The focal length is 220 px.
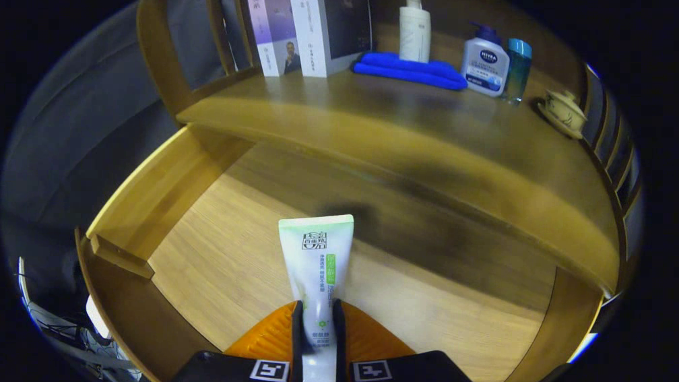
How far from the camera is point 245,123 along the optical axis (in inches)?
6.65

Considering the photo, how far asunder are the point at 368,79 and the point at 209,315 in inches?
13.67

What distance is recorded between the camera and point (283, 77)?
9.79 inches

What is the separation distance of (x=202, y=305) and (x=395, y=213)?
0.241 meters

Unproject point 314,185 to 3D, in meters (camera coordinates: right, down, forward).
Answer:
(-0.030, -0.008, 0.266)

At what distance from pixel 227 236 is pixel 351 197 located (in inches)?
5.99

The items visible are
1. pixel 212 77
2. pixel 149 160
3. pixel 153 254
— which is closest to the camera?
pixel 149 160

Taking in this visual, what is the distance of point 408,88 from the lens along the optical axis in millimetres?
210

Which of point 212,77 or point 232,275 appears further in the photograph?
point 212,77

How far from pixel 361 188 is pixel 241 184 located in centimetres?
15.6

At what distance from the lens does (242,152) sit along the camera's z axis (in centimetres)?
30.9

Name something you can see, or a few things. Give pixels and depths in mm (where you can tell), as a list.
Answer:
- white-and-blue pump bottle (485, 63)
- folded blue cloth (408, 72): 219 mm
- pulled-out wooden drawer (210, 261): 203 mm
- white pump bottle (413, 25)
- slim teal bottle (518, 69)
- lidded cup (562, 111)

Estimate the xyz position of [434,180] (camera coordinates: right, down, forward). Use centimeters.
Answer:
(5.3, -0.8, 11.6)

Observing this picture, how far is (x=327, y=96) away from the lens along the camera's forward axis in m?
0.193

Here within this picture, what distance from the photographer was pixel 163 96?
6.85 inches

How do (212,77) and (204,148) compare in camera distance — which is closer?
(204,148)

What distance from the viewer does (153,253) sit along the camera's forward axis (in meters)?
0.205

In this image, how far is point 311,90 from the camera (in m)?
0.207
